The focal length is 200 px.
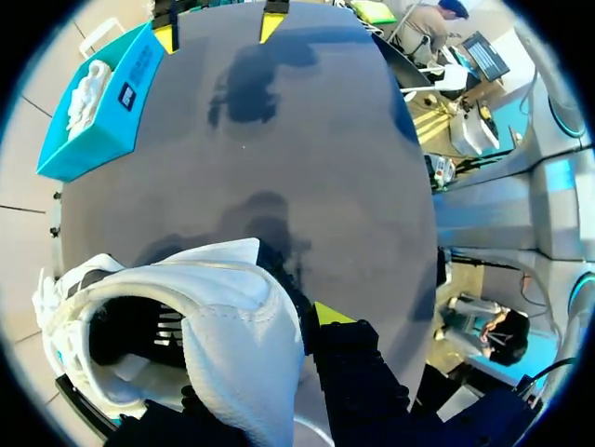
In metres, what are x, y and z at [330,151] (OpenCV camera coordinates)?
(0.063, -0.140, 0.339)

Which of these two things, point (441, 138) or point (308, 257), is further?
point (441, 138)

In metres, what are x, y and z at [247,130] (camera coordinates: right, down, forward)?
(-0.087, -0.175, 0.318)

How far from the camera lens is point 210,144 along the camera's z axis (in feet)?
1.008

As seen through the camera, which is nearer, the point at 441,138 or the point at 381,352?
the point at 381,352

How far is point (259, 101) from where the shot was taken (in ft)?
1.059

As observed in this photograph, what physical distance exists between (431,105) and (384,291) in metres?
2.029

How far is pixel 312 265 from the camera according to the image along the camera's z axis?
32.7 centimetres

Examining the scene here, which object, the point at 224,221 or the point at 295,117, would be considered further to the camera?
the point at 295,117

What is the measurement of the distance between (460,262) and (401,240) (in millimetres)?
1049

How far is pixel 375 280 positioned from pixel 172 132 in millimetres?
487

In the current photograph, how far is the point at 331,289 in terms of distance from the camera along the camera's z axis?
33.0 cm

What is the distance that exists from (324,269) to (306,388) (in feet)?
0.896

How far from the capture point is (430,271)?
366mm

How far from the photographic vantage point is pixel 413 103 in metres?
1.269

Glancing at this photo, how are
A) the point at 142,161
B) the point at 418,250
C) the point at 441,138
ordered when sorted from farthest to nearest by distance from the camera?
the point at 441,138 > the point at 418,250 > the point at 142,161

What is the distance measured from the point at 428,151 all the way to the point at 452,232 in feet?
3.563

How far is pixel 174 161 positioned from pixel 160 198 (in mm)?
72

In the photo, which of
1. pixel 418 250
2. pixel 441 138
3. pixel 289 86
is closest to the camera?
pixel 289 86

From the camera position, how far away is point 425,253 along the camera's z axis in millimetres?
364

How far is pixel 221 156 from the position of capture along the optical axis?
31.0 centimetres

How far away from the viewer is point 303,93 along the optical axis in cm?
33.6

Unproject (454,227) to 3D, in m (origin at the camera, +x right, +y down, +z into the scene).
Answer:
(0.582, -0.001, 0.553)
